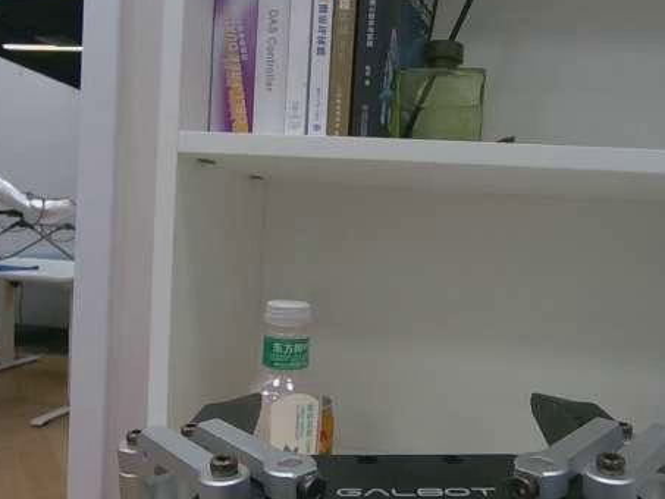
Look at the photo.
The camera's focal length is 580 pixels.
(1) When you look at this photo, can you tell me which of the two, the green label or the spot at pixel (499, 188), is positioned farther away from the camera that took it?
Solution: I'd go with the spot at pixel (499, 188).
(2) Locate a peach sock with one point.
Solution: I can't answer that: there isn't a peach sock in the photo.
